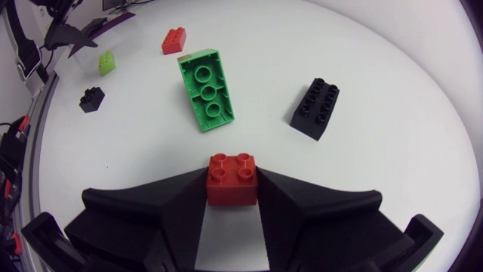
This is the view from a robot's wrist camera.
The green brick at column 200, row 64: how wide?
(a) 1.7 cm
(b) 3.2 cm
b
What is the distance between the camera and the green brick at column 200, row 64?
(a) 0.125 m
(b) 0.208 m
a
